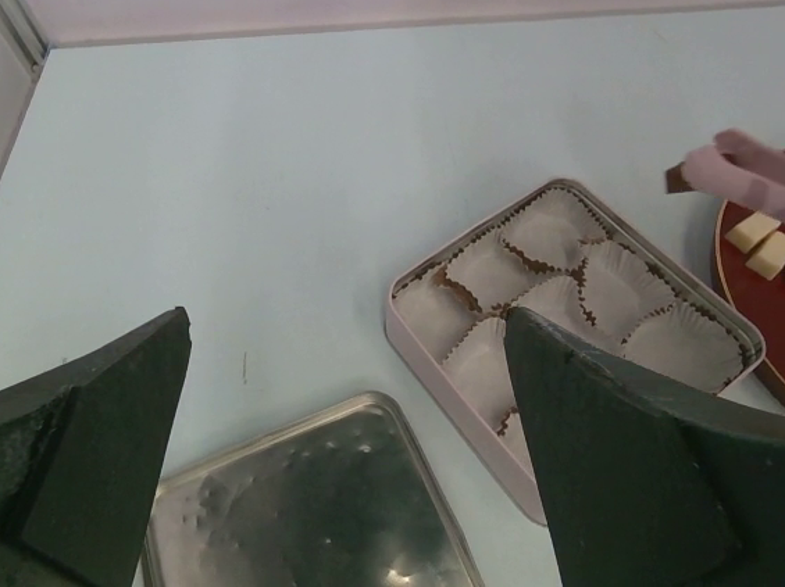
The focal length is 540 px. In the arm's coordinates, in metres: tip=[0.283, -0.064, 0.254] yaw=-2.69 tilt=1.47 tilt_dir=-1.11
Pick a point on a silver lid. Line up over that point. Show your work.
Silver lid: at (321, 504)
Spot straight below the gripper: (365, 489)
Gap right in the image ≈ -0.028 m
Gap up in the image ≈ -0.009 m
Image right, in the arm's axes = (cos(yaw), sin(yaw)) = (cos(-2.69), sin(-2.69)) = (-0.900, -0.436)
Image up, in the arm's axes = (-sin(yaw), cos(yaw)) = (0.436, -0.900)
Move = gap right · image right + gap up · image up = -0.028 · (-0.900, -0.436) + (-0.009) · (0.436, -0.900) = (0.021, 0.020) m
Target = tip + move = (0.283, -0.064) + (0.021, 0.020) = (0.304, -0.044) m
Distance to move = √(0.021² + 0.020²) = 0.029 m
Lined up before the move (within 0.02 m)? 0.029 ≥ 0.02, so no
